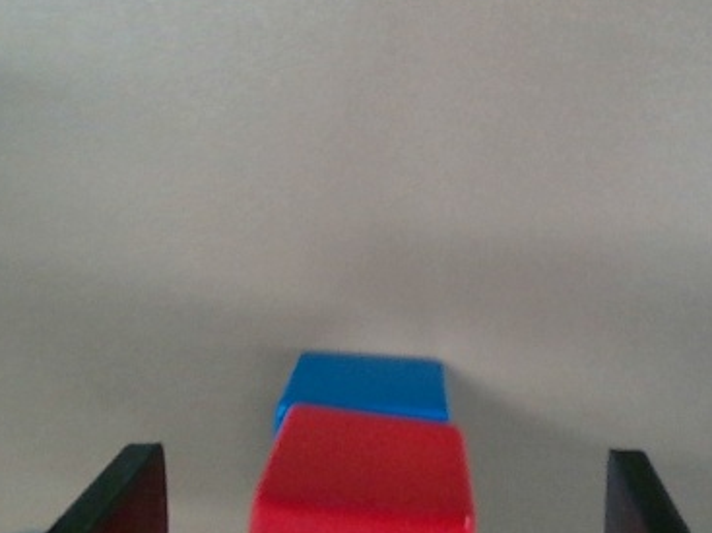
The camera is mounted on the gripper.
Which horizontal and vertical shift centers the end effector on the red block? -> 0.7 cm left, 0.9 cm down
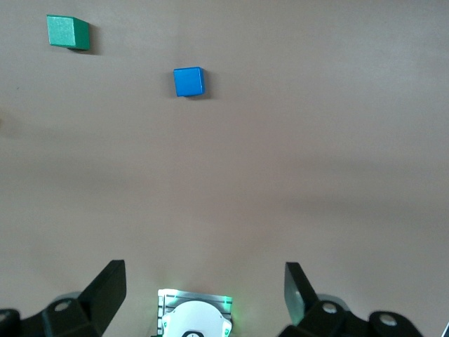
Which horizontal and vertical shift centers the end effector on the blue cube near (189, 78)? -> 5.3 cm left, 18.7 cm up
